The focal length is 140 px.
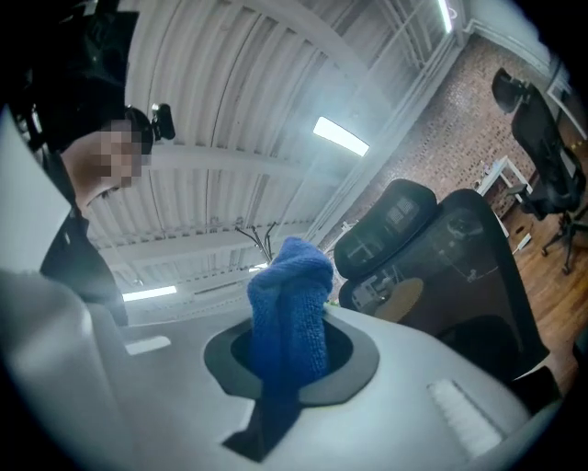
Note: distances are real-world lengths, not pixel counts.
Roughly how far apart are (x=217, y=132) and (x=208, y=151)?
0.245 meters

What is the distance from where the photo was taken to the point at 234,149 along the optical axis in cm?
152.3

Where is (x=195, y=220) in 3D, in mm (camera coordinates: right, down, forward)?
(-1674, -215, 2005)

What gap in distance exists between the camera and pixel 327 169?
2.541m

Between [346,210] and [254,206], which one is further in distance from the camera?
[346,210]

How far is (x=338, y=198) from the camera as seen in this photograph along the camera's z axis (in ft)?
9.785

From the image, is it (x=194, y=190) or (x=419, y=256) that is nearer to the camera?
(x=419, y=256)

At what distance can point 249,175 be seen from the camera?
1.951m

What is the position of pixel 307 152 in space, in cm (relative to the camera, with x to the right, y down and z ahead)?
(18.6, -133.4, 209.2)

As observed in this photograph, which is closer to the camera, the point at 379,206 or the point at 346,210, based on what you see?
the point at 379,206

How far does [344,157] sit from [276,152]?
4.691 feet

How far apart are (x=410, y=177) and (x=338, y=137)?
5.570 feet

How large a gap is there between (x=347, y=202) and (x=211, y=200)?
274.7 centimetres

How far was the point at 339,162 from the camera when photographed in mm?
2507

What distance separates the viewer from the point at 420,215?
0.285m

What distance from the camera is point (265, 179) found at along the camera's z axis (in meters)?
2.166

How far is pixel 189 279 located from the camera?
3.147 metres
